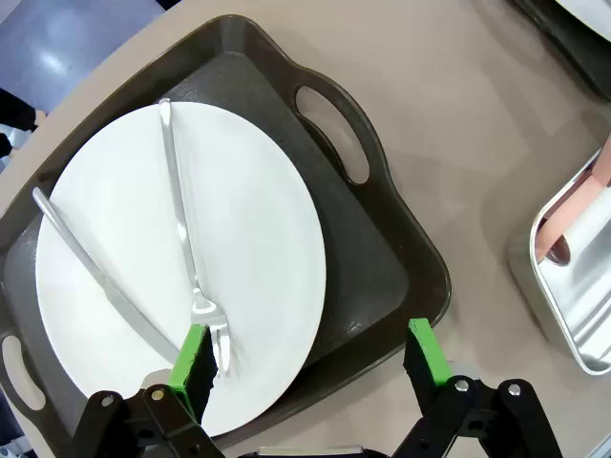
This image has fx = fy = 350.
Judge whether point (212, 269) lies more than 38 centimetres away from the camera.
no
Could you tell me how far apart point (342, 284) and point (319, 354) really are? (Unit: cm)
5.1 centimetres
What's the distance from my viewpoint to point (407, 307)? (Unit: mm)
220 millimetres
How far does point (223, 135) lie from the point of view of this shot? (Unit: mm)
233 millimetres
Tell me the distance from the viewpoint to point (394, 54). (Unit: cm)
25.1 centimetres
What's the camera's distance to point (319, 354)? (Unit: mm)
230 millimetres
